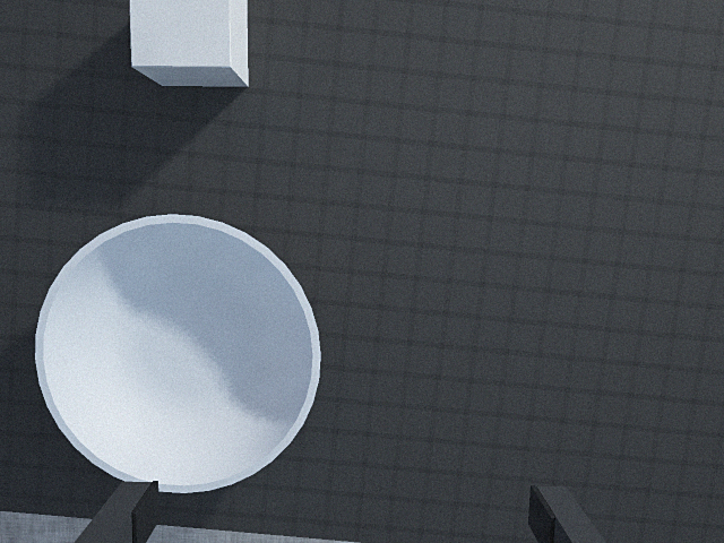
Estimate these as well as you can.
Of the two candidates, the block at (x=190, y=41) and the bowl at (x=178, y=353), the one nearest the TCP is the bowl.
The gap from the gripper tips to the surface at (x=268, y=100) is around 161 millimeters.
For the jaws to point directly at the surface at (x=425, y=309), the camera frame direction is up.
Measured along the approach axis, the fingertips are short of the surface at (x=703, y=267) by 111 millimeters.
